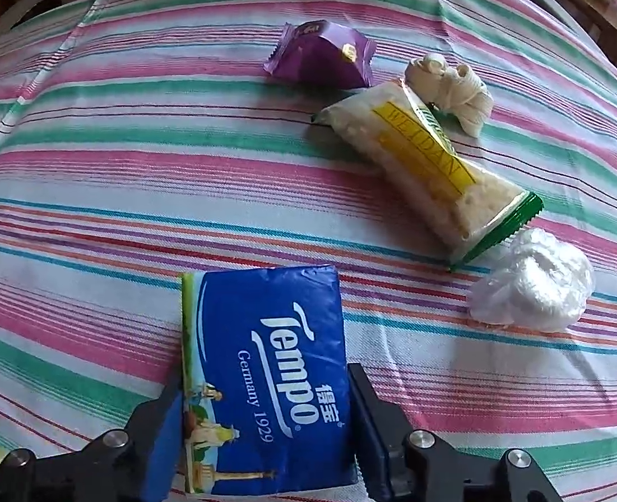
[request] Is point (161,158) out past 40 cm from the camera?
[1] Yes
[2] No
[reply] [2] No
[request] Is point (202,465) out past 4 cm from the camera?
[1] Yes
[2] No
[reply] [1] Yes
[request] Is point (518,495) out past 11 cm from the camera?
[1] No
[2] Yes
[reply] [1] No
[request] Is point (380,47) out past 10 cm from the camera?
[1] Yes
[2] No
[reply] [1] Yes
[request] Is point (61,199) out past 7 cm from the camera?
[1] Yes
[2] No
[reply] [1] Yes
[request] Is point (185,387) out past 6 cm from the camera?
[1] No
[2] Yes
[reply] [2] Yes
